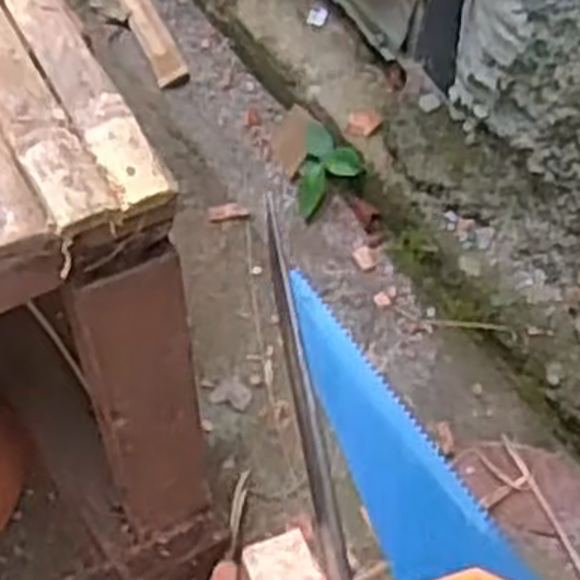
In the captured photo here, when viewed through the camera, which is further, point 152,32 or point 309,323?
point 152,32

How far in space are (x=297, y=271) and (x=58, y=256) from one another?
1.726ft

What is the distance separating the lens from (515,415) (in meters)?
0.896

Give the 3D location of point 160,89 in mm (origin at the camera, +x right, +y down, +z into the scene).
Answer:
(-136, -210, 1101)

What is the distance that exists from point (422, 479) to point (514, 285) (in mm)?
183

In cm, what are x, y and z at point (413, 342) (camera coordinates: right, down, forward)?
(10.9, 4.7, 94.4)

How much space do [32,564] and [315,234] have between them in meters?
0.394

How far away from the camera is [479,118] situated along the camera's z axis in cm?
93.1

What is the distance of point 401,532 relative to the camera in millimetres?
839

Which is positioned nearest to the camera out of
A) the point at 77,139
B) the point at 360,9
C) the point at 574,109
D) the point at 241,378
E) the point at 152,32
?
the point at 77,139

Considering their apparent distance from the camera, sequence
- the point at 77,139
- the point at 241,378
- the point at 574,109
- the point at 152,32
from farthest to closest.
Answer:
the point at 152,32 > the point at 241,378 > the point at 574,109 > the point at 77,139

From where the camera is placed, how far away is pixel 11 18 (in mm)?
516

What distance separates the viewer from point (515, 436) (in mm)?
883

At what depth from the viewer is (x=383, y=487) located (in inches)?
33.66

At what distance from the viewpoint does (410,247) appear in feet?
3.205

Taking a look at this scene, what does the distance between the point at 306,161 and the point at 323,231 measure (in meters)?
0.071

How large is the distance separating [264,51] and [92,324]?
0.619 metres

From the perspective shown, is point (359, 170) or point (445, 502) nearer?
point (445, 502)

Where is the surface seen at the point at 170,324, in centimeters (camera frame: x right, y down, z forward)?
(-6.1, 1.8, 54.6)

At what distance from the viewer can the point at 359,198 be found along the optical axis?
1.007m

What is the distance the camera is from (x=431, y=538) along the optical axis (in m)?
0.837

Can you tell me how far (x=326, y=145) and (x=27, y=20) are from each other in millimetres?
522

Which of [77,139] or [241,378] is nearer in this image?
[77,139]
